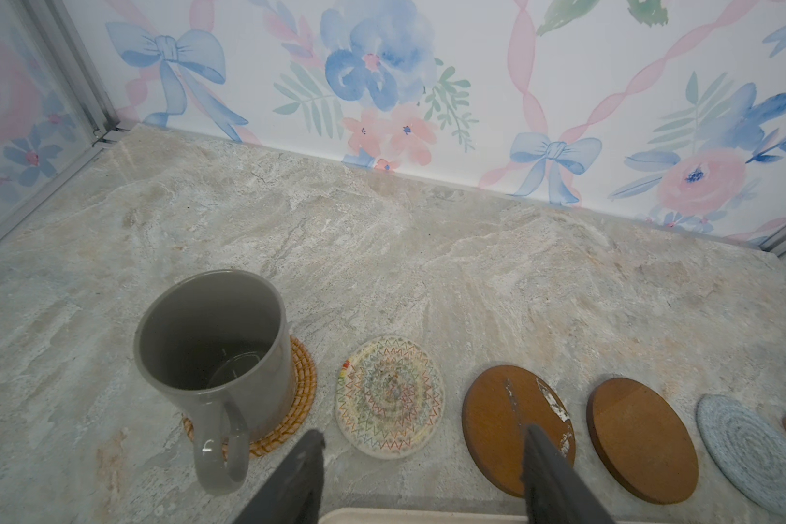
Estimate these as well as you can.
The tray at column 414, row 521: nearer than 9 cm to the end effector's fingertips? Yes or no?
No

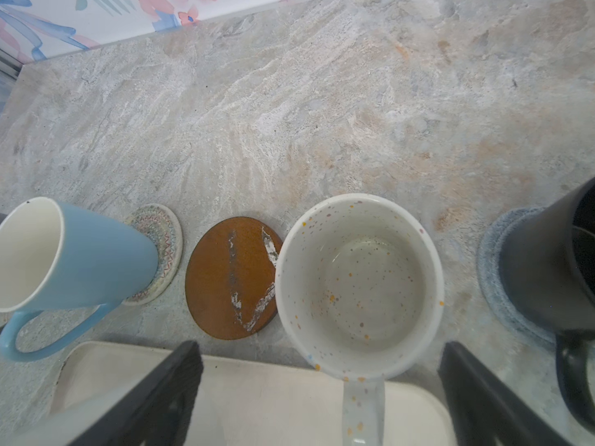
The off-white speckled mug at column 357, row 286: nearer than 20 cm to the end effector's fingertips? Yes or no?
Yes

